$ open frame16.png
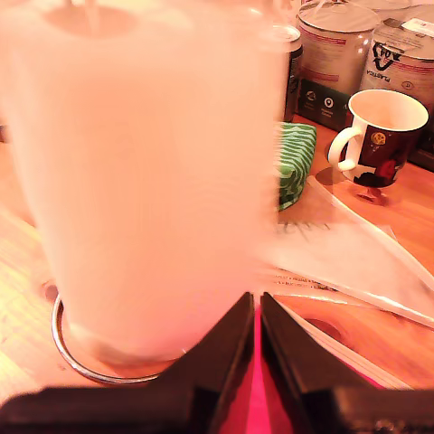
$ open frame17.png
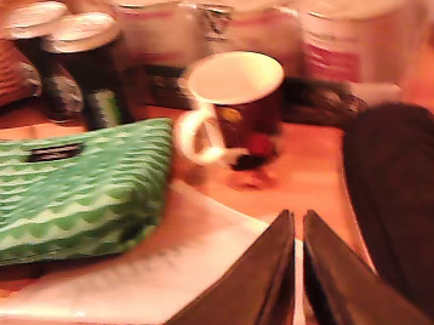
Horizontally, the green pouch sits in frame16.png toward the right.
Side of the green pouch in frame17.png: left.
